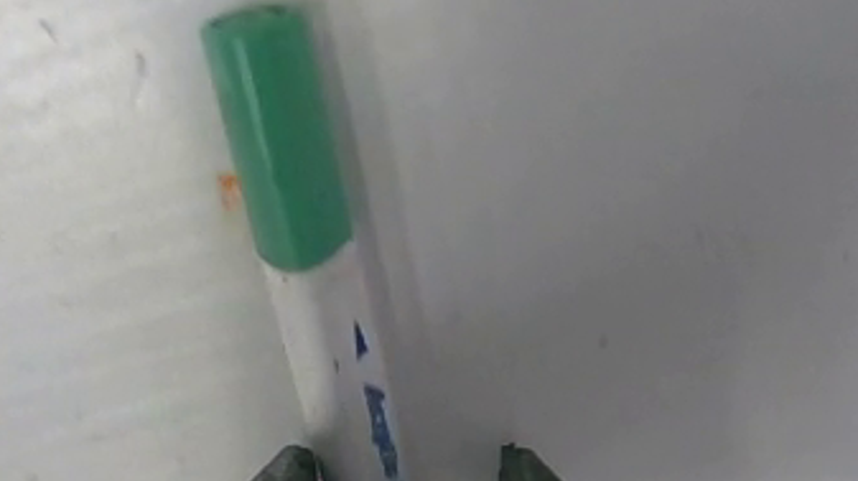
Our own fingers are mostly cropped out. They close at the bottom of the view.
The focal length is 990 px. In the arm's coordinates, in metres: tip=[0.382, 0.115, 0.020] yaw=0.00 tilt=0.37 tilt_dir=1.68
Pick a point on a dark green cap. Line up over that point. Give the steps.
Dark green cap: pixel (258, 49)
Going straight down, the gripper lands at: (409, 467)
Error right in the picture ≈ -0.017 m
Error up in the picture ≈ 0.063 m
Picture right, in the arm's axes = (cos(yaw), sin(yaw)) = (cos(0.00), sin(0.00)) = (1.000, 0.000)
Picture up, in the arm's axes = (-sin(yaw), cos(yaw)) = (0.000, 1.000)
Move = error right × picture right + error up × picture up = -0.017 × (1.000, 0.000) + 0.063 × (0.000, 1.000) = (-0.017, 0.063) m
Target = tip + move = (0.382, 0.115) + (-0.017, 0.063) = (0.365, 0.178) m
Distance to move = √((-0.017)² + 0.063²) = 0.065 m
Lined up before moving (within 0.02 m)? 0.065 ≥ 0.02, so no
